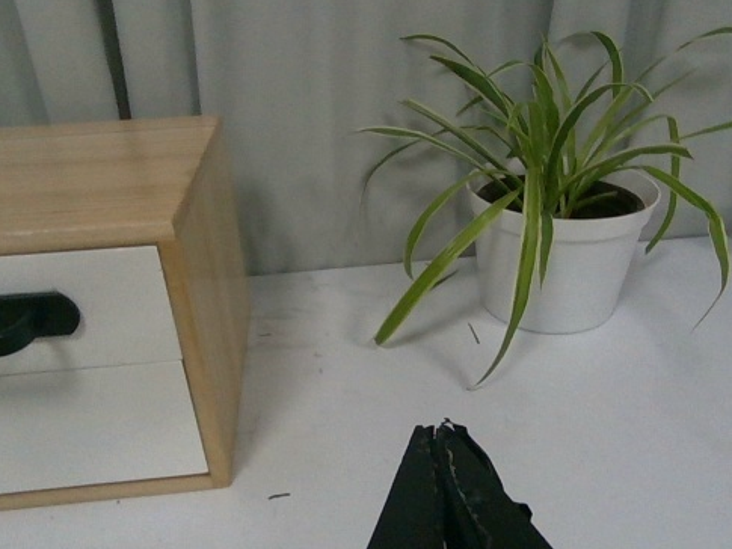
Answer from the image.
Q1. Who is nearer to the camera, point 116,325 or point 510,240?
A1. point 116,325

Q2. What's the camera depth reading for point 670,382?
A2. 53.4 centimetres

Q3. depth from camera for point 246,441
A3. 48.5 centimetres

